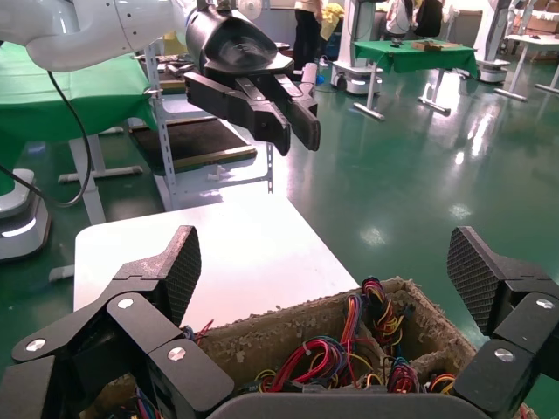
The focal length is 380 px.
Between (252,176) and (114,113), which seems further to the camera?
(252,176)

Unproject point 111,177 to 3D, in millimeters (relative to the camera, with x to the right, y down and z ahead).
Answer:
(-1094, -207, 2542)

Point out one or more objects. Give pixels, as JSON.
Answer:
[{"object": "wires", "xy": [324, 358]}]

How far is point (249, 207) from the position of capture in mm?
1078

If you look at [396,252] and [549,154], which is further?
[549,154]

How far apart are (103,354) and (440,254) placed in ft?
6.901

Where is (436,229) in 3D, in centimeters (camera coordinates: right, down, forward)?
(91.4, 11.5, 217.0)

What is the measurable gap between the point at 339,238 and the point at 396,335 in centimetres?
170.4

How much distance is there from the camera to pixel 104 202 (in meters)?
2.300

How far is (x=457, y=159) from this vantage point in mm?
2906

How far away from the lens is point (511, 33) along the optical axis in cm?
490.7

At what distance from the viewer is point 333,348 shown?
399 mm

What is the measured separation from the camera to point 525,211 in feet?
7.526

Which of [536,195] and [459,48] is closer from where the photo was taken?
[536,195]

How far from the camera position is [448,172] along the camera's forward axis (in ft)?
8.957

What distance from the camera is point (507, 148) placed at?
3049mm

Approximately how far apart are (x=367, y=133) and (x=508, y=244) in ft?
5.554

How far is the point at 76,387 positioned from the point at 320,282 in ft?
2.454
